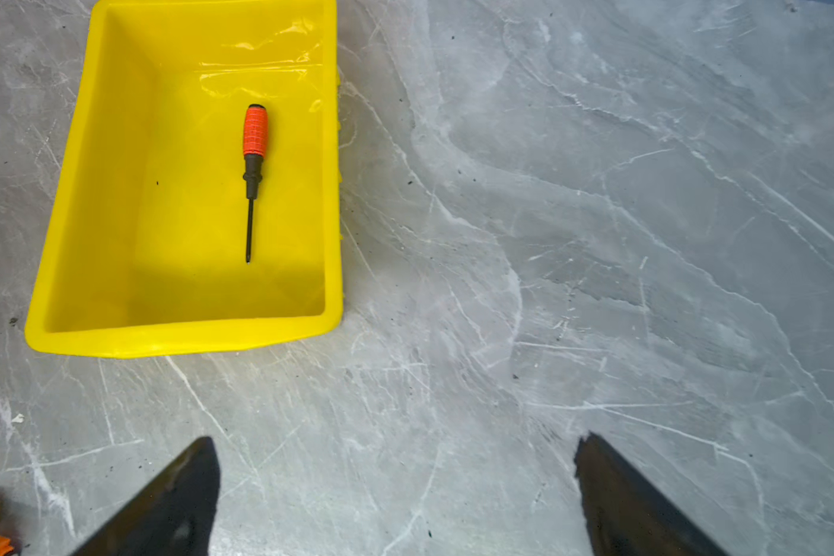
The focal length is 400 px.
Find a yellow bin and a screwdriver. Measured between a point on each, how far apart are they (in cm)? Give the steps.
Yellow bin: at (147, 285), depth ≈ 30.7 cm
Screwdriver: at (254, 117), depth ≈ 32.7 cm
Gap in the image plane ≈ 14.7 cm
Depth gap = 32.7 - 30.7 = 2.0 cm
Total distance = sqrt(gap in the image plane^2 + depth gap^2) = sqrt(14.7^2 + 2.0^2) = 14.8 cm
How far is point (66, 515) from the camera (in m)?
0.26
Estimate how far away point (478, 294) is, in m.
0.31
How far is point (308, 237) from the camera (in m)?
0.32
